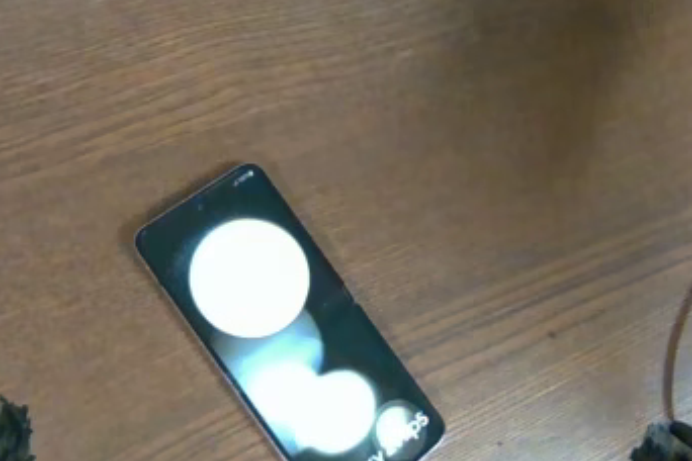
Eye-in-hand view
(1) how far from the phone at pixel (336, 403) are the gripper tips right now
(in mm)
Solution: The gap is 222 mm.
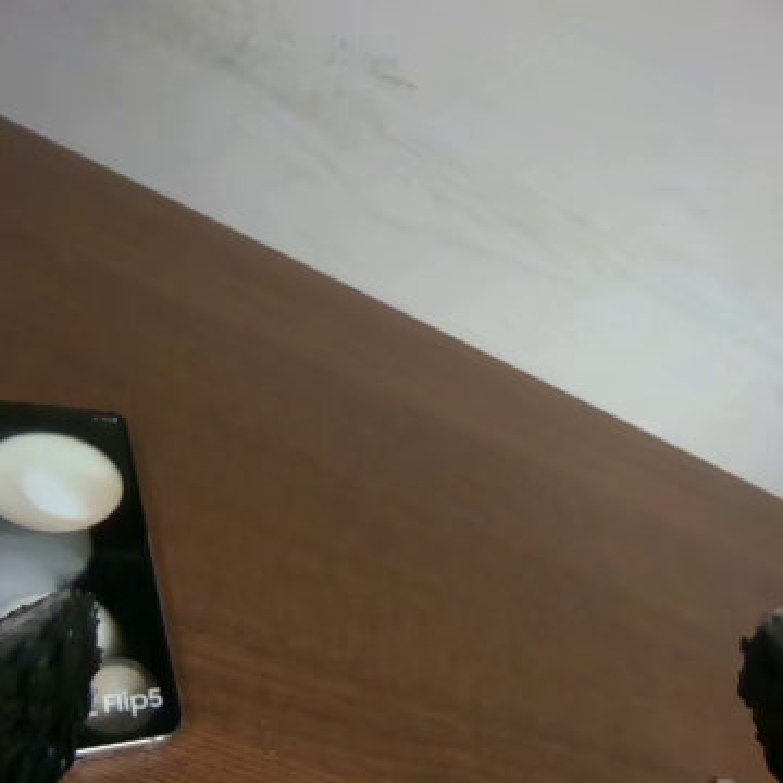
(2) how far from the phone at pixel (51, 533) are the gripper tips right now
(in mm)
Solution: The gap is 238 mm.
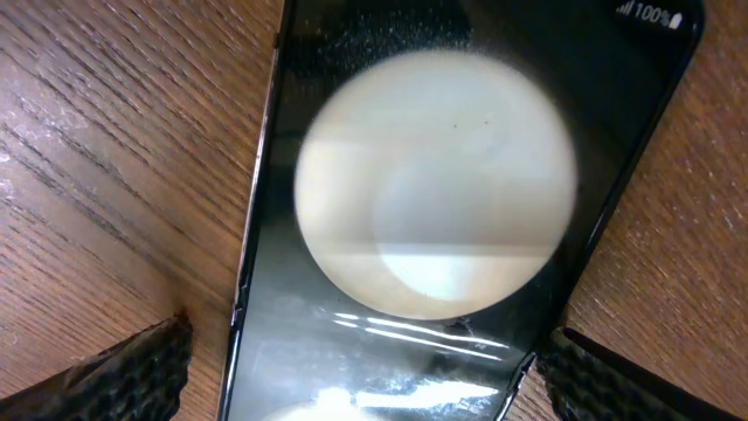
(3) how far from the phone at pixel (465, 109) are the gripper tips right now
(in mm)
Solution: The gap is 61 mm.
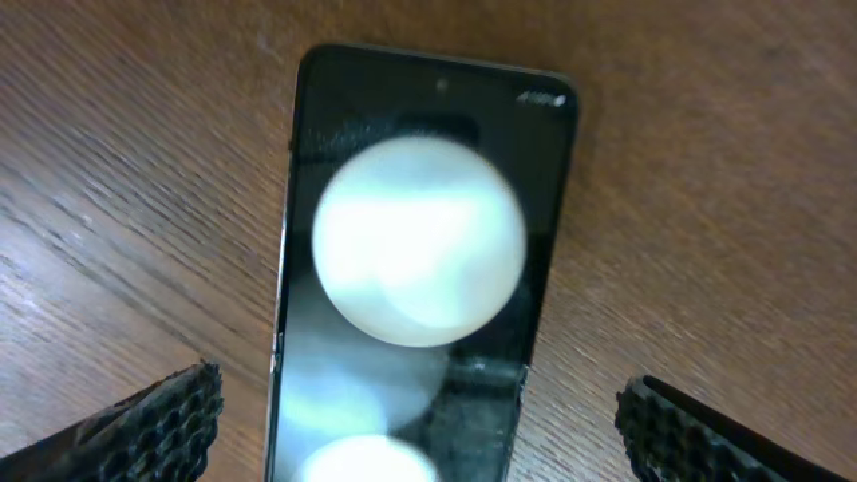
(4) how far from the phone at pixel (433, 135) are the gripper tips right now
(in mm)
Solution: The gap is 65 mm.
